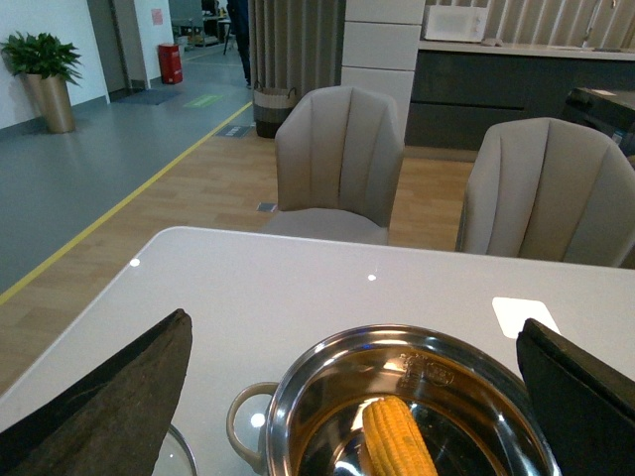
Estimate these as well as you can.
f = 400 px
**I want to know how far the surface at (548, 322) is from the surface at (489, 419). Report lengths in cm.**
Approximately 34.0 cm.

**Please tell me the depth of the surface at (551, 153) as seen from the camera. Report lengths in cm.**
That's 100.2 cm.

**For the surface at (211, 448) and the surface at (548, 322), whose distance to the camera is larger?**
The surface at (548, 322) is further away.

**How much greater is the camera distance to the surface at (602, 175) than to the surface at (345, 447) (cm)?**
Around 59.3 cm deeper.

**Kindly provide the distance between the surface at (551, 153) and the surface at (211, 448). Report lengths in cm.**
Just about 102.2 cm.

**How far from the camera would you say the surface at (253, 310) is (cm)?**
Looks like 63.9 cm.

